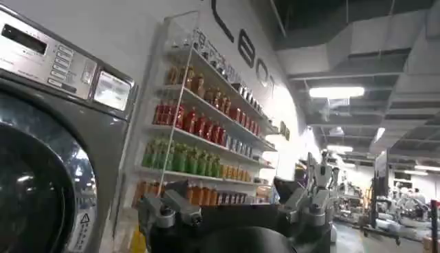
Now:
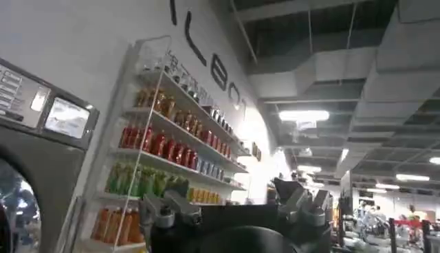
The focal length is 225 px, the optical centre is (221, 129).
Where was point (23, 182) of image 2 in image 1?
[79, 150]
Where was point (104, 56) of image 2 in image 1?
[135, 34]
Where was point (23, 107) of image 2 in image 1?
[75, 80]
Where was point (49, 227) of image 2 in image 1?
[103, 191]
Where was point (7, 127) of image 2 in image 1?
[64, 98]
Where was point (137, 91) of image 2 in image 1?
[167, 69]
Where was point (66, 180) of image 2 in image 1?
[114, 149]
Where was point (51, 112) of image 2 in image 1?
[98, 85]
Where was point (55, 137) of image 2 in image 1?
[103, 109]
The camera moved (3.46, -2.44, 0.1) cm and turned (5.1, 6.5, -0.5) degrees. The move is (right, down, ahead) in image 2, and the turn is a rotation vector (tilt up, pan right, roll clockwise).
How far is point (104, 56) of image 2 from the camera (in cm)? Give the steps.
In image 1: (135, 34)
Lens distortion: small
Corrected for the turn = (135, 34) rotated by (-5.1, -6.5, 0.5) degrees = (109, 52)
Disparity in x = 109 − 104 = 5 px, too small to triangulate
Depth by eye ≈ 163.3 cm
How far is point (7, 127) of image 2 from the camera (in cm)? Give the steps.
In image 1: (64, 98)
Lens distortion: small
Corrected for the turn = (64, 98) rotated by (-5.1, -6.5, 0.5) degrees = (25, 115)
Disparity in x = 25 − 7 = 18 px
Pixels from centre = 25 − 221 = -196 px
Depth = (focal length × move right − pixels from centre × move ahead) / disparity = (225 × 3.46 − (-196) × 0.1) / 18 = (778.5 − (-19.6)) / 18 = 798.1 / 18 = 44.3 cm
